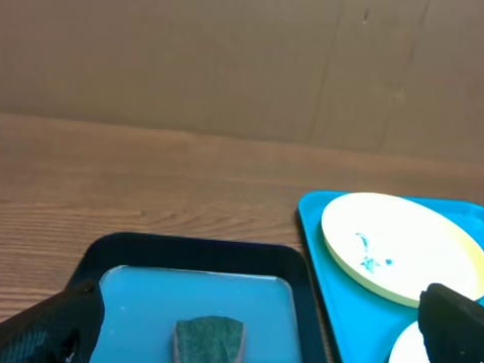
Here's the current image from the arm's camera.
fingers to the tray at x=317, y=251 how far
Answer in inches. Reply in plain English.
I'd put it at 11.0 in.
Along the gripper's pointing direction, how far is the fingertip plane from the dark green sponge at x=208, y=338? Answer in inches. Reply in plain English.
The dark green sponge at x=208, y=338: 3.5 in.
How far are you from the back plate at x=402, y=247? Measure from the fingertips. Answer in inches. Reply in plain English.
roughly 13.3 in
